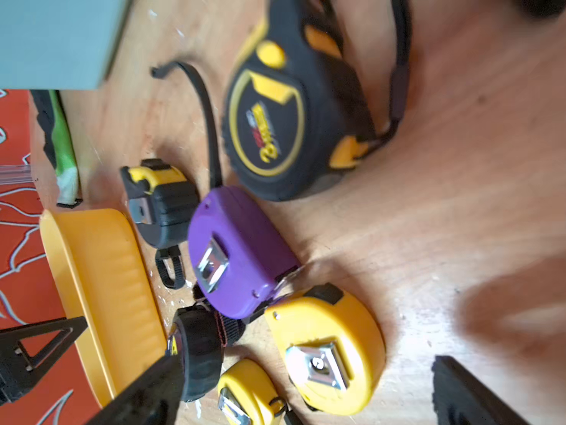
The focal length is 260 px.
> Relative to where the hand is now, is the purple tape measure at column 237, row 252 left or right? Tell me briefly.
Hmm, left.
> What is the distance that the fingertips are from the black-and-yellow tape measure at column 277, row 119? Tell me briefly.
roughly 0.089 m
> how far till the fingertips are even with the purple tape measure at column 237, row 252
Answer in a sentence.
It's 0.058 m.
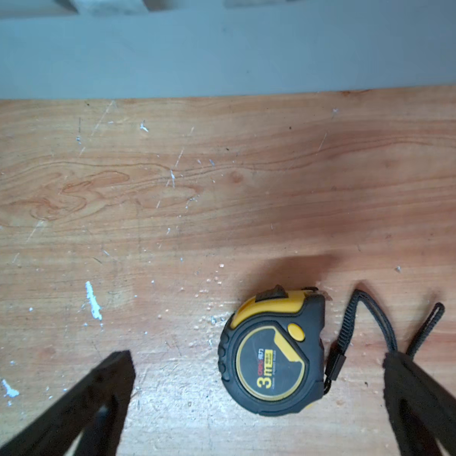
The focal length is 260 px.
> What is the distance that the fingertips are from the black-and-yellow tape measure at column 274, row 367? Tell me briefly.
roughly 0.055 m
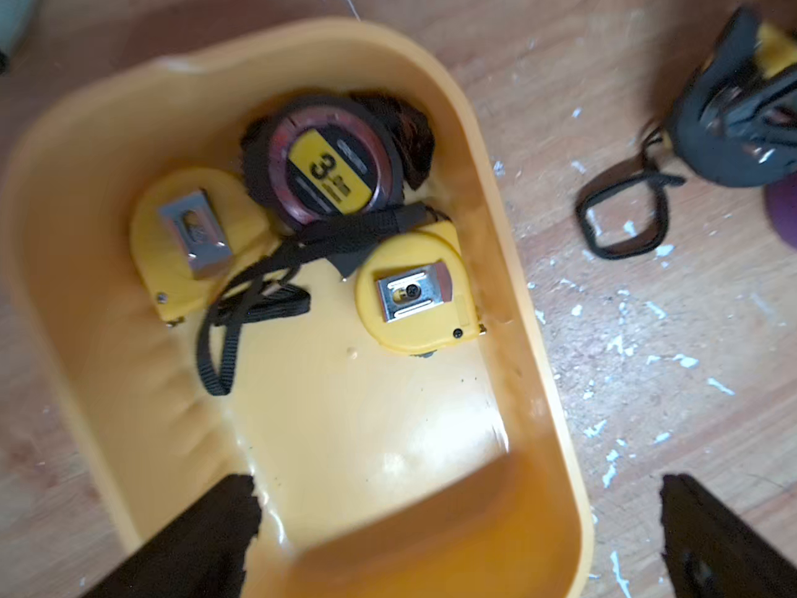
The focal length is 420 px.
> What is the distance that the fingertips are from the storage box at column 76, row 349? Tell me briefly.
roughly 0.145 m
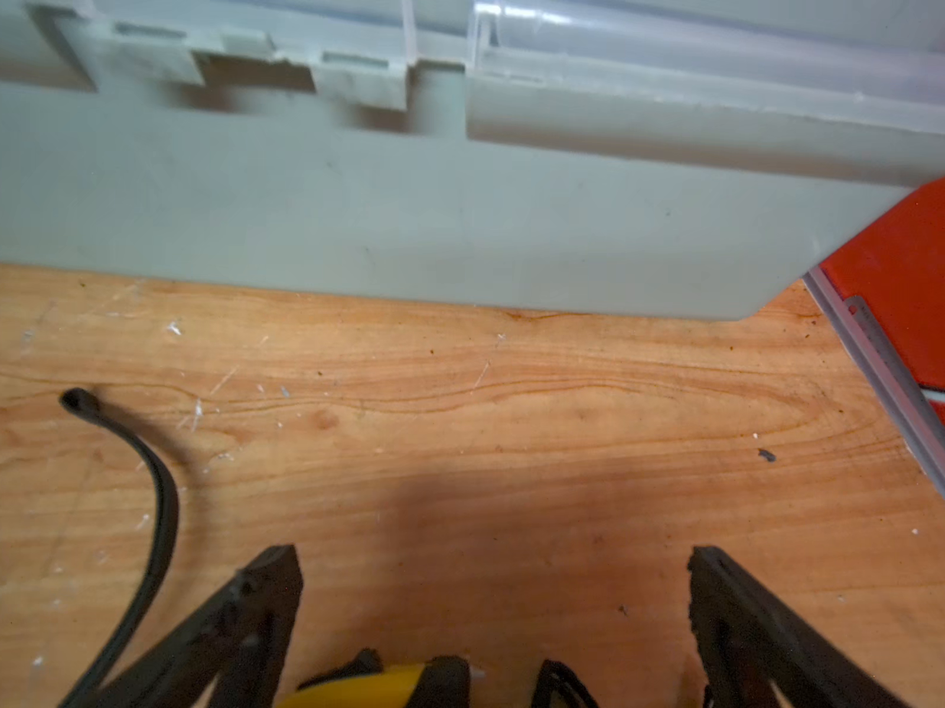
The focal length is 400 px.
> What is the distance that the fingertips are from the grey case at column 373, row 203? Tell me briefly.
roughly 0.110 m
